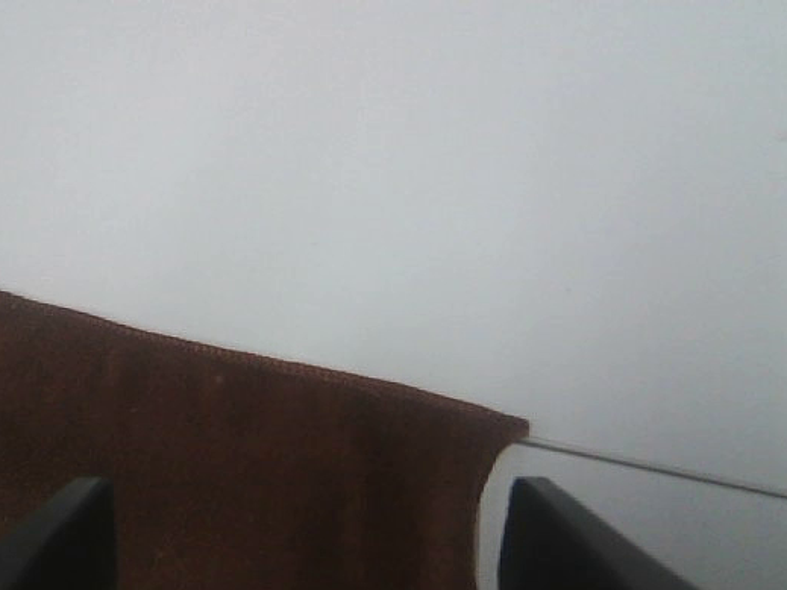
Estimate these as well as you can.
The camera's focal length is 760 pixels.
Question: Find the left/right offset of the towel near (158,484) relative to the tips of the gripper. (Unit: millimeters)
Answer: left by 41mm

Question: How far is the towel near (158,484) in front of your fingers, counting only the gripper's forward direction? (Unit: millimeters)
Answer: 87mm

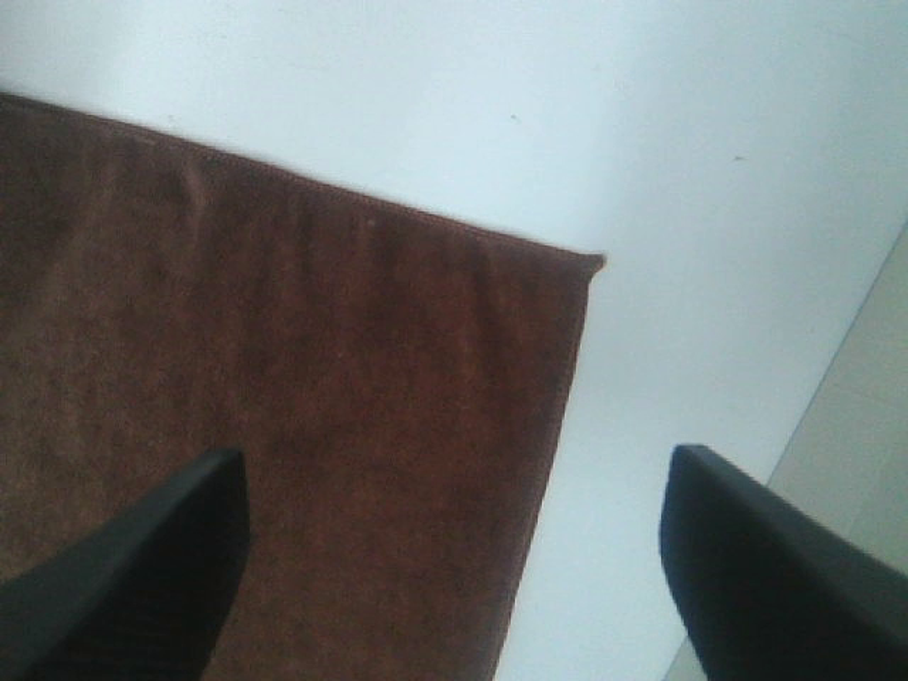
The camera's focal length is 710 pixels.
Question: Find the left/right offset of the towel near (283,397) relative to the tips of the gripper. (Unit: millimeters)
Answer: left by 68mm

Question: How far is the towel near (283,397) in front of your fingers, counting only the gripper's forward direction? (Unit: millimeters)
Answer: 164mm

